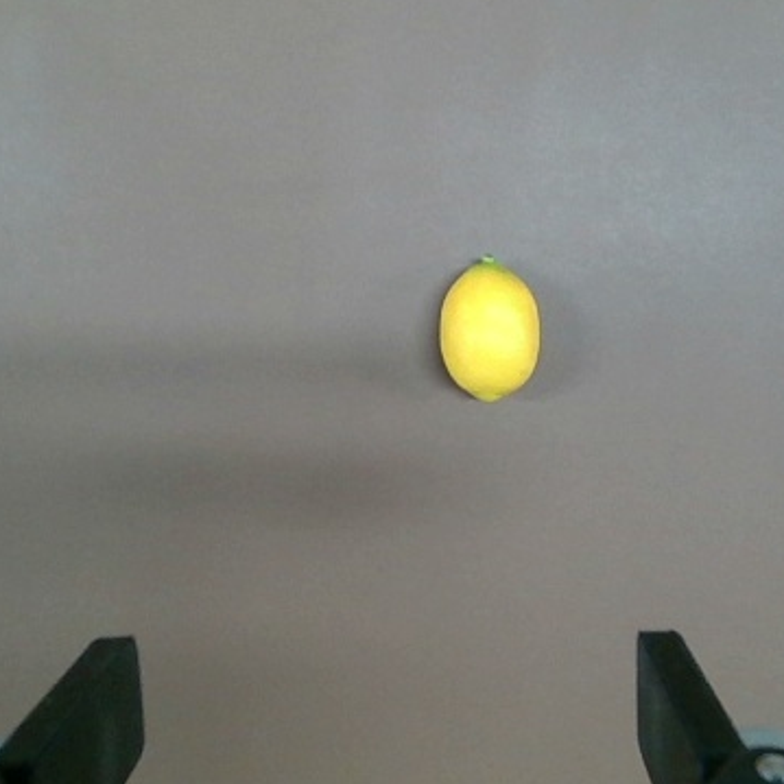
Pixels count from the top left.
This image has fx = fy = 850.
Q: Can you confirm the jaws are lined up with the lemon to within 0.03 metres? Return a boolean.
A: False
